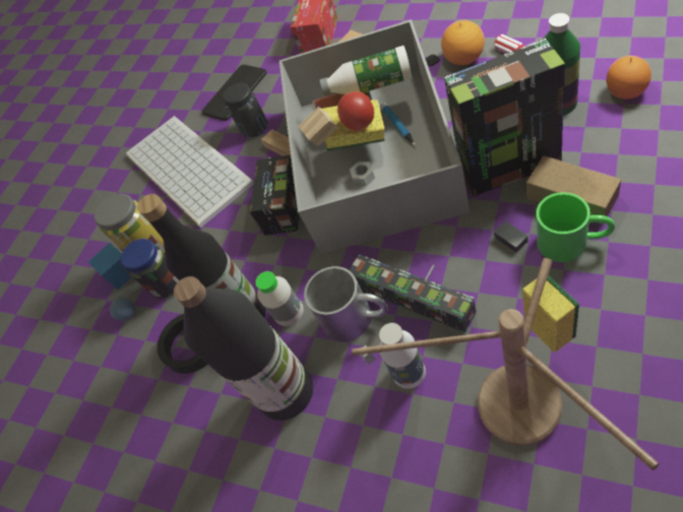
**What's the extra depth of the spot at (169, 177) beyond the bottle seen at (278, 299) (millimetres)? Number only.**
309

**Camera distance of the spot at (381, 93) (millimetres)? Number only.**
1220

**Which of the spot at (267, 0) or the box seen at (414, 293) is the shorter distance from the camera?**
box seen at (414, 293)

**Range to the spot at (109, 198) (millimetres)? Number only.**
1051

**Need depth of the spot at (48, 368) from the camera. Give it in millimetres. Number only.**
1071

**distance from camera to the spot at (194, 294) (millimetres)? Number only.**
667

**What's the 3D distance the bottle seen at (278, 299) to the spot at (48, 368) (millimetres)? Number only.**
447

